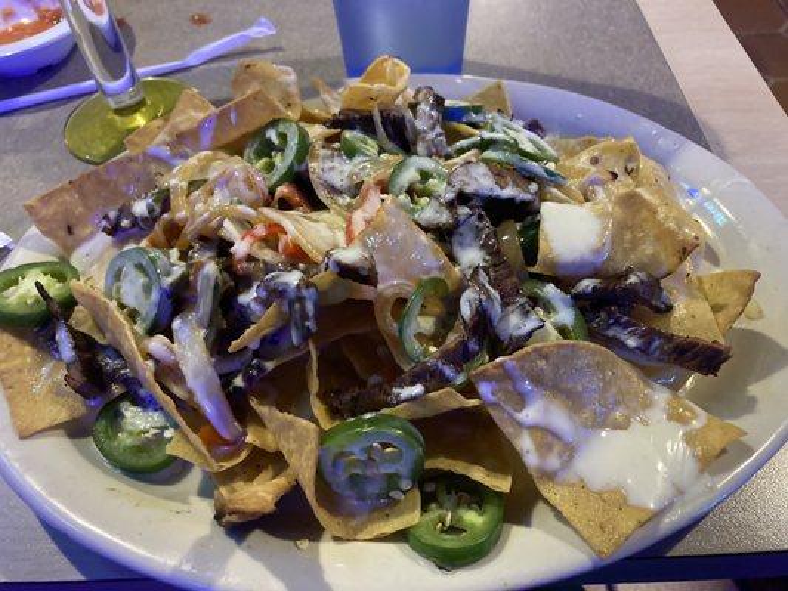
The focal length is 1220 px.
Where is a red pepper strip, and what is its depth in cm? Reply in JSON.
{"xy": [364, 210], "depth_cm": 41.2}
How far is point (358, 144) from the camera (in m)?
0.447
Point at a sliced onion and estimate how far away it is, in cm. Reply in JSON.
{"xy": [203, 377], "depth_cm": 38.6}
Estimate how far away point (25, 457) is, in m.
0.388
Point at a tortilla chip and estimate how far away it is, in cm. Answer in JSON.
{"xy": [575, 415], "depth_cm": 37.2}
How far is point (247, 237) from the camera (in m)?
0.409
